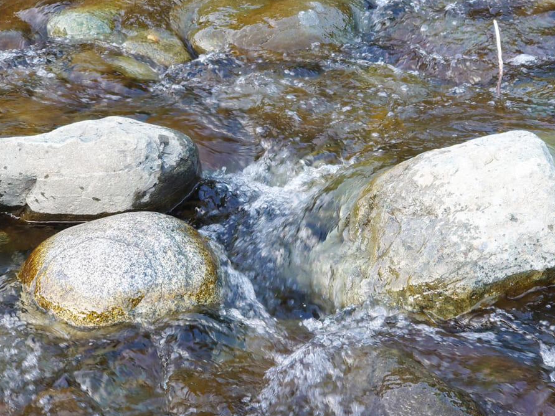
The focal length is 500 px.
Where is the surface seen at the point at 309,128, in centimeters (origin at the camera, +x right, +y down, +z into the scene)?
(41, -100, 635)

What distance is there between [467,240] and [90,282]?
2829 mm

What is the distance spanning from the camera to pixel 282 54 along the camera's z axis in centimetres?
805

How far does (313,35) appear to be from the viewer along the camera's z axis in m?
8.32

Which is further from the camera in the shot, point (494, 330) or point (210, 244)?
point (210, 244)

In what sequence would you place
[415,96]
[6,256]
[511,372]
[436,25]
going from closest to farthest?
[511,372]
[6,256]
[415,96]
[436,25]

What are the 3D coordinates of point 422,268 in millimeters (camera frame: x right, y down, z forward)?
(1092, 457, 3773)

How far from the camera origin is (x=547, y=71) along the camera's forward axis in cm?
731

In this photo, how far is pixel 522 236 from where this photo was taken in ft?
11.7

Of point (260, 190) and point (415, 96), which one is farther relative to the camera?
point (415, 96)

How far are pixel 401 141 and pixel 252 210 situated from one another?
1939 millimetres

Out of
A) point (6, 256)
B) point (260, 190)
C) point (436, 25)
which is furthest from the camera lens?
point (436, 25)

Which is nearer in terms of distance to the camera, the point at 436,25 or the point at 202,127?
the point at 202,127

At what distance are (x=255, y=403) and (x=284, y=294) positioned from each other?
1.17 metres

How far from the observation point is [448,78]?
24.5 ft

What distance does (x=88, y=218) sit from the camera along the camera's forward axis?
497 cm

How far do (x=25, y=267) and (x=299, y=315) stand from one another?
234cm

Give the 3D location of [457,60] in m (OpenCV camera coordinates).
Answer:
(2.76, -2.27, 7.67)

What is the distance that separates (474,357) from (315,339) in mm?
1159

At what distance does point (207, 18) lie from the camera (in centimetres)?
880

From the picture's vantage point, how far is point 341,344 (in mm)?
3777

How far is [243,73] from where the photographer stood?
7.69 metres

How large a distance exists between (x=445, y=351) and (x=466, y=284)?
51cm
